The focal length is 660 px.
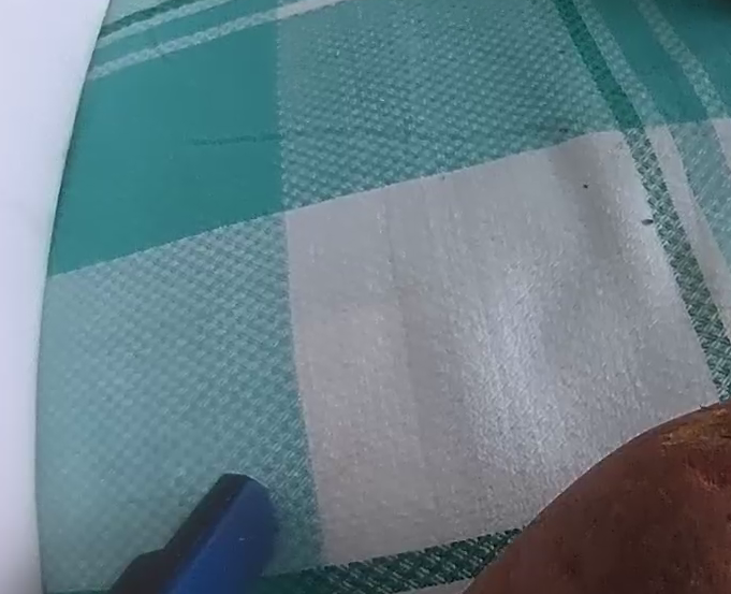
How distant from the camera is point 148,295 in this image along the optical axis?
0.15 meters

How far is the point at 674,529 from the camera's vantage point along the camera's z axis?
0.224 ft

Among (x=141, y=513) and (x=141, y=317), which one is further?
(x=141, y=317)

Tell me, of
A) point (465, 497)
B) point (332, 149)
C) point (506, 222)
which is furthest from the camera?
point (332, 149)

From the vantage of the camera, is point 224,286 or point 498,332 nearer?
point 498,332

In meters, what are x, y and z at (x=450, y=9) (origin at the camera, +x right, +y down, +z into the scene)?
(0.020, -0.078, 0.167)

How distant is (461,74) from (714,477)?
116 millimetres

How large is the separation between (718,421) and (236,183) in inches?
4.66

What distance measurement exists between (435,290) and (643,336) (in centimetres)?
4.1

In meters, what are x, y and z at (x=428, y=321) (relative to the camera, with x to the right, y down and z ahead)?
(0.012, 0.005, 0.127)

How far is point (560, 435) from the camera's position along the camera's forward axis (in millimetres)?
111

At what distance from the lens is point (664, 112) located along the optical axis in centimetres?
13.6

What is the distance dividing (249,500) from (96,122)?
12.7cm

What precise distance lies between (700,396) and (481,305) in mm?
45

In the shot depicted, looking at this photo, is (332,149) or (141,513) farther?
(332,149)

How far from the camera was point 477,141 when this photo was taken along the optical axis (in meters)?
0.14

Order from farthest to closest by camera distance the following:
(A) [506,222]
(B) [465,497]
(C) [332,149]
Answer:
1. (C) [332,149]
2. (A) [506,222]
3. (B) [465,497]

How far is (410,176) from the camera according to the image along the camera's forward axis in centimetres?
14.4

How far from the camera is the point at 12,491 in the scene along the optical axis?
12.4 cm

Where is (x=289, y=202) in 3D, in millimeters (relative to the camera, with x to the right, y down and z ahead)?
(-18, -21, 149)

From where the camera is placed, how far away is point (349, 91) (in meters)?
0.16

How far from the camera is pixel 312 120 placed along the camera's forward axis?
159 millimetres
